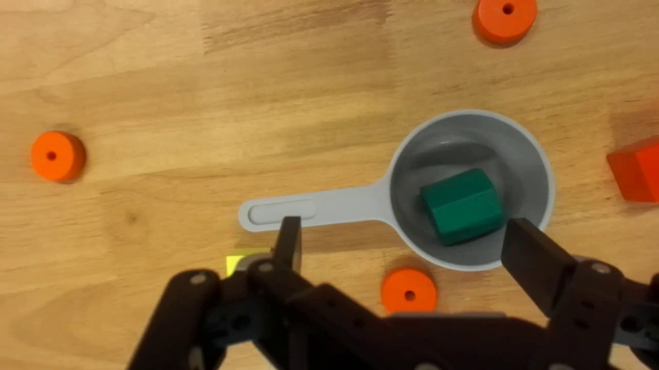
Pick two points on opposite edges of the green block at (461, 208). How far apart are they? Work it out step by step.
True size ≈ 4.1 cm
Edges: (431, 220), (498, 195)
Size in pixels = √((498 − 431)² + (220 − 195)²) = 72 px
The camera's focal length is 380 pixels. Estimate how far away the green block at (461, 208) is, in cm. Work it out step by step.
Distance from the camera = focal length × true size ÷ size in pixels = 380 × 4.1 ÷ 72 = 21.6 cm
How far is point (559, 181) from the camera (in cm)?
25.1
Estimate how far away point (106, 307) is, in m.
0.29
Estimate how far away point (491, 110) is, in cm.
25.4
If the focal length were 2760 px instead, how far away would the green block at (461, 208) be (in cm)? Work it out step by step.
Distance from the camera = focal length × true size ÷ size in pixels = 2760 × 4.1 ÷ 72 = 157.2 cm
